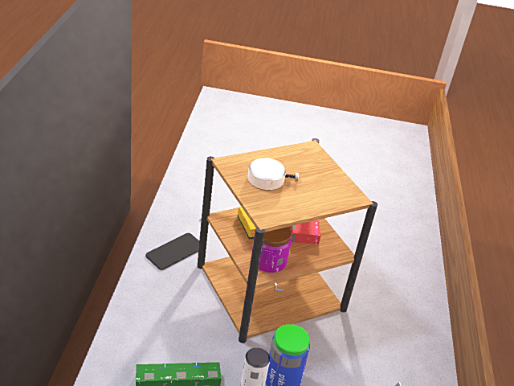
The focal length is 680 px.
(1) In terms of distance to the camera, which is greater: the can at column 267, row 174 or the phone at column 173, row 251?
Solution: The phone
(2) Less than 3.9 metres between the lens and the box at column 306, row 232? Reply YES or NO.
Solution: YES
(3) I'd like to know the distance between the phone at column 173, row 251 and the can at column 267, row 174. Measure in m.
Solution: Around 0.45 metres
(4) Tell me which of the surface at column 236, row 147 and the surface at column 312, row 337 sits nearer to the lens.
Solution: The surface at column 312, row 337
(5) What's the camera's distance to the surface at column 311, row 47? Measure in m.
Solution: Around 4.60 metres
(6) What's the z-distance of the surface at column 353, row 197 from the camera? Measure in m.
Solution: Around 1.55 metres
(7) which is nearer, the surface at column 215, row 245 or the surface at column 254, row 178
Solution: The surface at column 254, row 178
